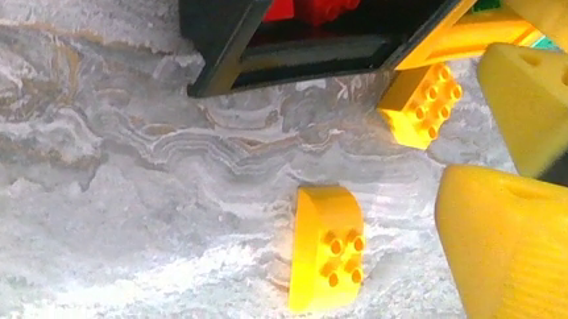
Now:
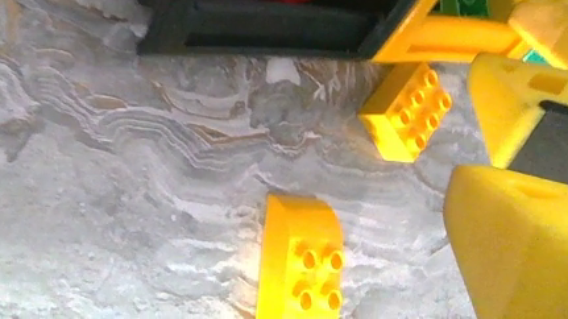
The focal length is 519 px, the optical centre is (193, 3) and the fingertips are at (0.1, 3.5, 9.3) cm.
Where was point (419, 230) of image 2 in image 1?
[427, 200]
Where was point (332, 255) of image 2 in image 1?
[355, 239]
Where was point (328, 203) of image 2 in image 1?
[350, 189]
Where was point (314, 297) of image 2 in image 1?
[340, 275]
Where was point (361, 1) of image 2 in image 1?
[386, 24]
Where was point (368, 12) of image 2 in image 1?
[392, 34]
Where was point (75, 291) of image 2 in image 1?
[144, 288]
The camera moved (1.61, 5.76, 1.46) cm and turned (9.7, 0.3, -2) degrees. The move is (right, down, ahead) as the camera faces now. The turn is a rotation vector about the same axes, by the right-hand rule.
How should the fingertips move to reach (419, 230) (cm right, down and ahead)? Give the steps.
In image 1: (427, 200)
Lens distortion: small
Corrected for the turn = (427, 200) rotated by (-9.7, -0.3, 2) degrees = (435, 317)
Disparity in y = 317 - 230 = 87 px
Pixels from centre = 317 - 3 = 314 px
Depth = (focal length * move down - pixels from centre * move ahead) / disparity = (519 * 5.76 - 314 * 1.46) / 87 = (2989.44 - 458.44) / 87 = 2531 / 87 = 29.1 cm
Right of the camera ~ 12.8 cm
Down from the camera ~ 12.9 cm
Offset = (right, down, depth) - fingertips = (12.8, 12.9, 29.1) - (0.1, 3.5, 9.3) = (12.7, 9.4, 19.8) cm
Between the fingers? no
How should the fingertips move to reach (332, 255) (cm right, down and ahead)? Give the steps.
In image 1: (355, 239)
Lens distortion: small
Corrected for the turn = (355, 239) rotated by (-9.7, -0.3, 2) degrees = (357, 361)
Disparity in y = 361 - 255 = 106 px
Pixels from centre = 361 - 3 = 358 px
Depth = (focal length * move down - pixels from centre * move ahead) / disparity = (519 * 5.76 - 358 * 1.46) / 106 = (2989.44 - 522.68) / 106 = 2466.76 / 106 = 23.3 cm
Right of the camera = (x - centre x) * depth / focal length = (332 - 193) * 23.3 / 519 = 6.2 cm
Down from the camera = (y - centre y) * depth / focal length = (255 - 3) * 23.3 / 519 = 11.3 cm
Offset = (right, down, depth) - fingertips = (6.2, 11.3, 23.3) - (0.1, 3.5, 9.3) = (6.1, 7.8, 14.0) cm
Between the fingers? no
